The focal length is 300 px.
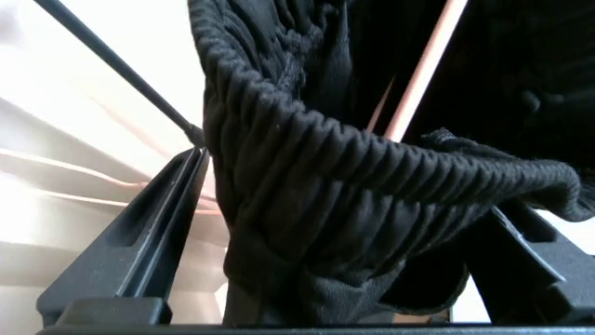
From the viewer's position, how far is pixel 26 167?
1.900 feet

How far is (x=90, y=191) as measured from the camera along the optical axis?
0.721 metres

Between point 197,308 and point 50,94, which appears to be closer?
point 50,94

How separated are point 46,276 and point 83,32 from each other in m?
0.509

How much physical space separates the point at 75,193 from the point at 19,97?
0.228 meters

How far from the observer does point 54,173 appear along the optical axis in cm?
63.0

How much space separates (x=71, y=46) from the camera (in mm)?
642

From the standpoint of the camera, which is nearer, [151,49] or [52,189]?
[52,189]

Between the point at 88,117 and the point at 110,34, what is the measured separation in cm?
20.7

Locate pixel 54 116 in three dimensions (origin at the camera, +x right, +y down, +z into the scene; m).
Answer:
(-0.491, -0.104, 0.619)

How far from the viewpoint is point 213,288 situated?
1.225 meters

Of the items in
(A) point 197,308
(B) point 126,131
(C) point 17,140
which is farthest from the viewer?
(A) point 197,308

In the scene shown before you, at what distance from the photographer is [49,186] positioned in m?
0.629

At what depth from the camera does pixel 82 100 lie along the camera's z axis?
0.704 metres

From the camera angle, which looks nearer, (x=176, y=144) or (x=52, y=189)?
(x=52, y=189)

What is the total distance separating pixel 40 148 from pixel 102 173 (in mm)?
157

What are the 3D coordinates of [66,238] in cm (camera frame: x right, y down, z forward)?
(-48.5, 15.1, 64.3)

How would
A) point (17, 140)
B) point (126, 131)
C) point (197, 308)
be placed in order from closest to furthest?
point (17, 140)
point (126, 131)
point (197, 308)

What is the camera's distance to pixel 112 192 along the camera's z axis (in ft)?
2.555

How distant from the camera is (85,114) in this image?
2.327 feet

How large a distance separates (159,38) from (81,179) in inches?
18.26

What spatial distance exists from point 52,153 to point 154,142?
0.337 meters

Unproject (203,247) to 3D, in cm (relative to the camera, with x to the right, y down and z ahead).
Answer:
(-35.2, 30.5, 117.1)
